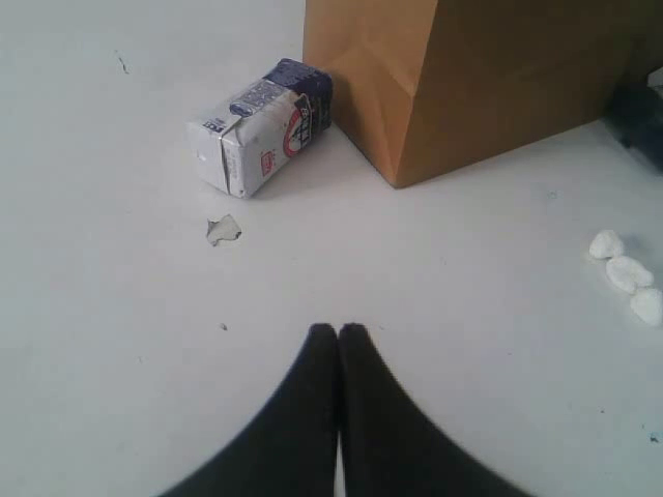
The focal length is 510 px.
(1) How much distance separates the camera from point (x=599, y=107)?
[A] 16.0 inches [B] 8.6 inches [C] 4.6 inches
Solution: A
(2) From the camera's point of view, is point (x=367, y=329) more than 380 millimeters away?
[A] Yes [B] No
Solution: B
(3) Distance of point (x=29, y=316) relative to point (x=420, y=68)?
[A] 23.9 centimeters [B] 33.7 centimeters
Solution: A
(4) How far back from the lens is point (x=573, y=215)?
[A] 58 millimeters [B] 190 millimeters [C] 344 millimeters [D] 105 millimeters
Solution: C
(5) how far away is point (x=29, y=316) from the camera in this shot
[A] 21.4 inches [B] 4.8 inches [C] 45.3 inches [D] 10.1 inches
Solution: D
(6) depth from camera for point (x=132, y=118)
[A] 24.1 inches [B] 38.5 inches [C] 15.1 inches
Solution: C
